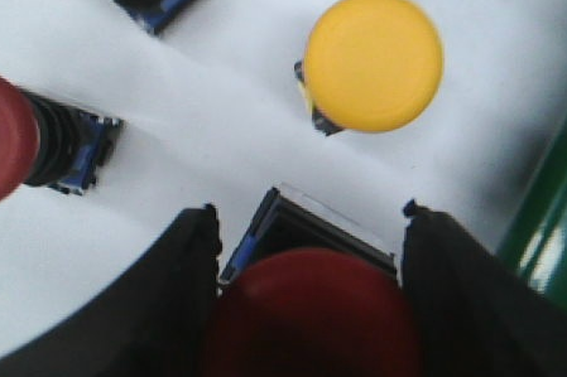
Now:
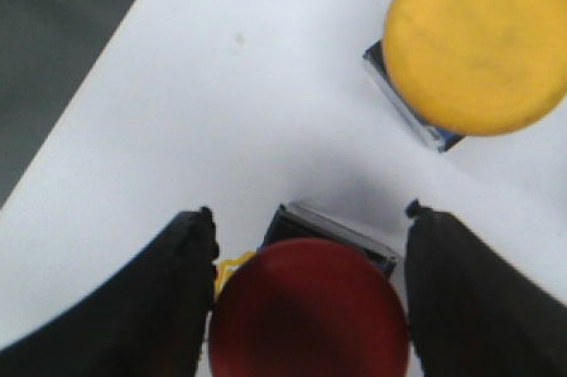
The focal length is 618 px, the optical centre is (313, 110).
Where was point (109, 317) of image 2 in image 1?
on the gripper
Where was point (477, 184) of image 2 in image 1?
[198, 66]
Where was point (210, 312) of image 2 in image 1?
on the gripper
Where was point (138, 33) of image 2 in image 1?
out of view
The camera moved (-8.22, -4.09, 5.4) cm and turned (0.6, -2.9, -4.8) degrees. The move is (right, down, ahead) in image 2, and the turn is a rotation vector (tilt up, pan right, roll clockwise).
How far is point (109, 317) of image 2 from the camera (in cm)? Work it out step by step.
Same point in image 1: it moves with the camera, so can't triangulate
Estimated depth ≈ 8.0 cm
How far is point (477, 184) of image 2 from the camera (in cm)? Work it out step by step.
Same point in image 1: (198, 66)
Lens distortion: small
Without the rotation = (198, 66) rotated by (-0.6, 2.9, 4.8) degrees = (234, 65)
Shift in x = 234 - 477 = -243 px
Pixels from centre = 234 - 313 = -79 px
Depth = (focal length * move right - pixels from centre * move ahead) / shift = (618 * (-8.22) - (-79) * 5.4) / (-243) = (-5079.96 - (-426.6)) / (-243) = -4653.36 / (-243) = 19.1 cm
